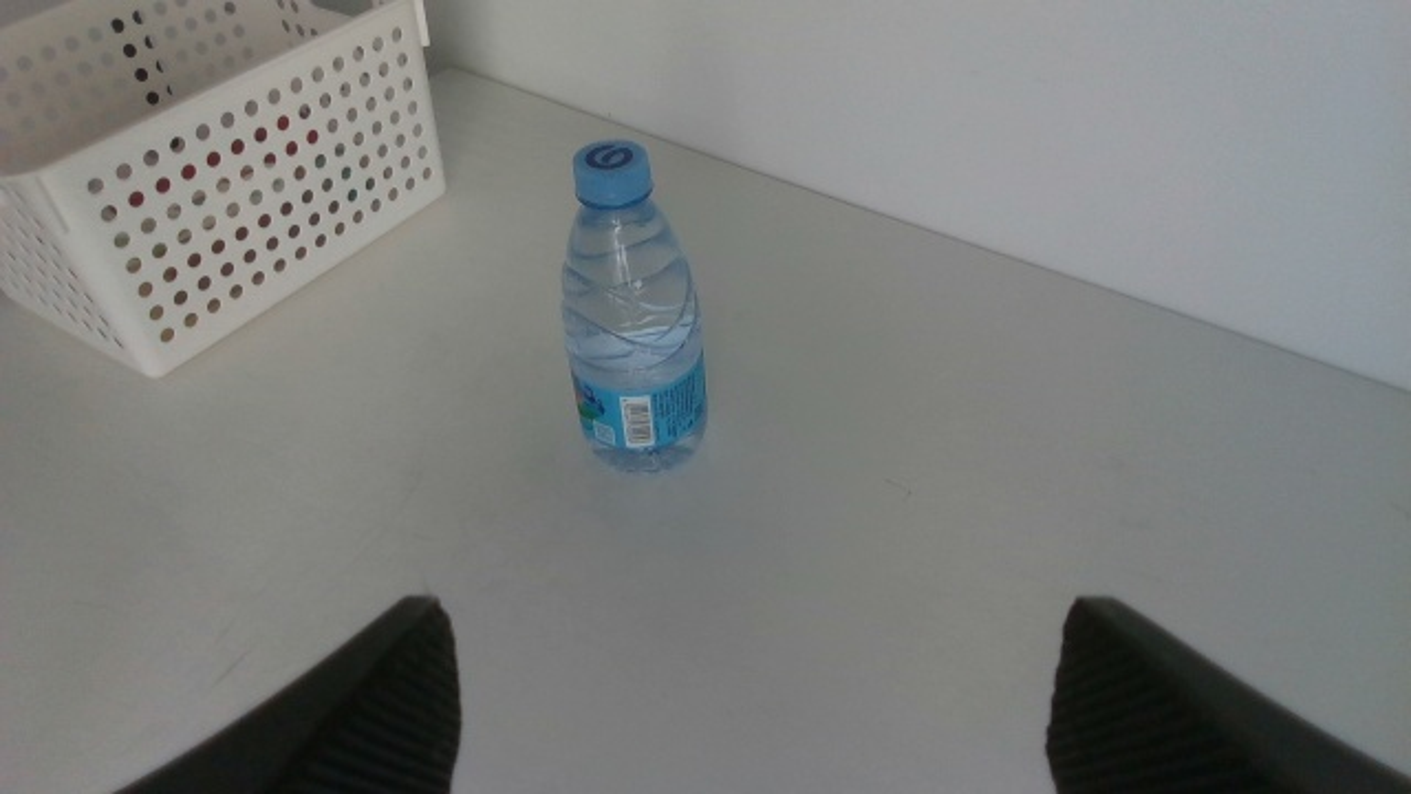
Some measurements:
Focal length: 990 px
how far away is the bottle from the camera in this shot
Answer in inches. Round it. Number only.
17
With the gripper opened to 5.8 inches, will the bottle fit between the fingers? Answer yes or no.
yes
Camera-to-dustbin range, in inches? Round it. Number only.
22
